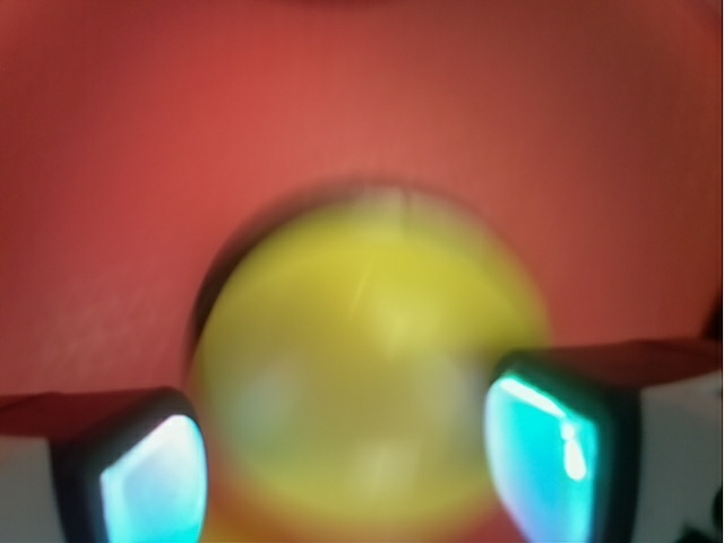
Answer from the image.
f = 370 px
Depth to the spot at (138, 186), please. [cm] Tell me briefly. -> Around 10.5 cm.
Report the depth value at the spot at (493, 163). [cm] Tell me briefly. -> Depth: 10.9 cm.
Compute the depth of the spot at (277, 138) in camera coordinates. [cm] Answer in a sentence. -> That's 10.6 cm.
